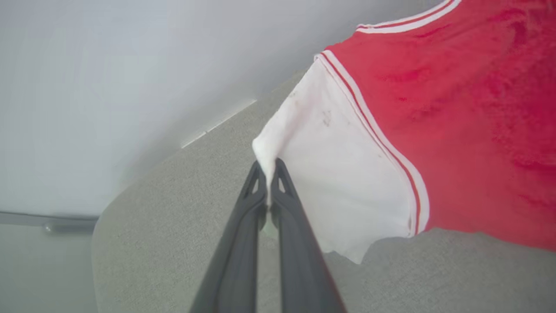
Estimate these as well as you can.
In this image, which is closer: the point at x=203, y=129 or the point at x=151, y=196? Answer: point at x=151, y=196
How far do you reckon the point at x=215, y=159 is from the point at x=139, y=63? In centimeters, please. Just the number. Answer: 23.4
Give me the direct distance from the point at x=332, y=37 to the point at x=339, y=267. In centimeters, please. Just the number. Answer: 54.8
